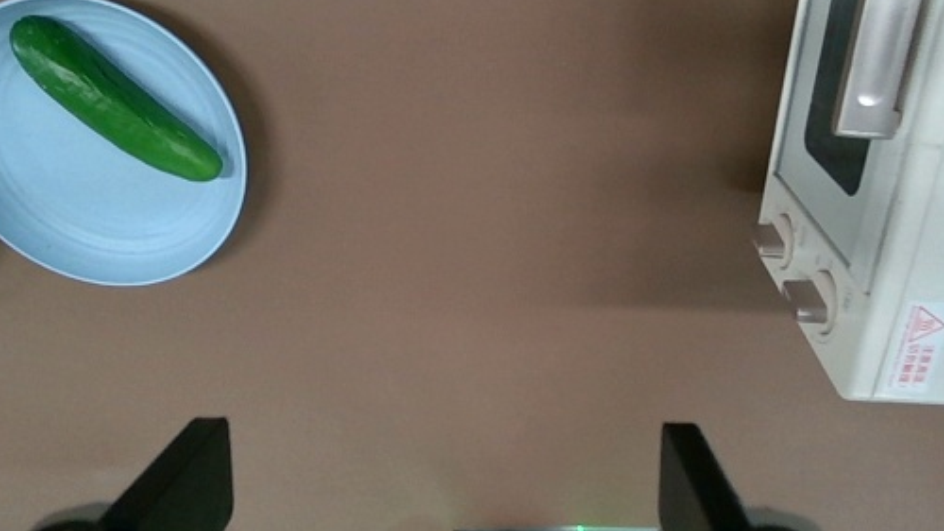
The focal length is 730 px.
Q: what sideways move puts the gripper in line with the green cucumber (inches)? No need to be exact. Tell me briefly.
A: 10 inches left, roughly.
Q: The green cucumber: still ahead of the fingertips after they advance 21 inches in the direction they face?
A: No
Q: you need to point at the green cucumber - up or down in your camera picture? Tell me briefly.
A: It's up.
